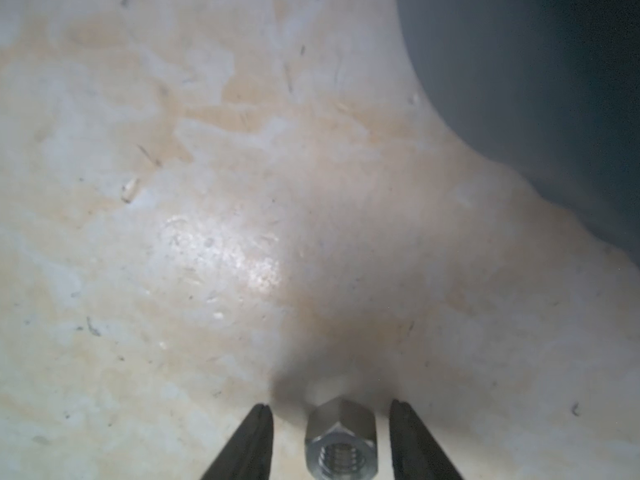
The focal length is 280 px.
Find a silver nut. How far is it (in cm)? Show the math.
Position in the image: (342, 424)
Edges: (305, 438), (376, 438)
Size in pixels = 376 - 305 = 71 px
Actual size ~ 2.3 cm
Distance from the camera = focal length * actual size / size in pixels = 280 * 2.3 / 71 = 9.1 cm
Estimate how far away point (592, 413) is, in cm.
9.3
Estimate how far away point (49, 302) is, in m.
0.10
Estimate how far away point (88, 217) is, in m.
0.08
